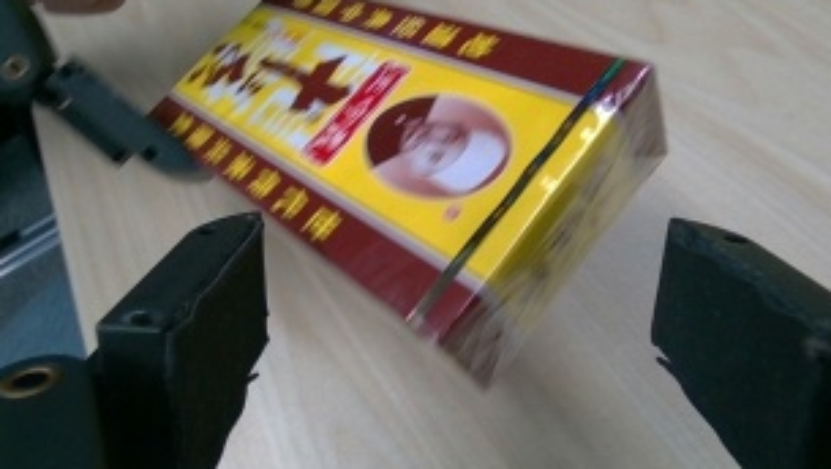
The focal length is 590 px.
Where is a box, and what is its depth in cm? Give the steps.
Position in the image: (440, 143)
Edges: (319, 250), (492, 29)
Apparent span = √((492 − 319)² + (250 − 29)²) = 281 px
Physical span ≈ 5.7 cm
Depth = focal length × physical span ÷ apparent span = 590 × 5.7 ÷ 281 = 12.0 cm
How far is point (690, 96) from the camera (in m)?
0.201
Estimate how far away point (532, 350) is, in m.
0.170
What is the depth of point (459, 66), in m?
0.119
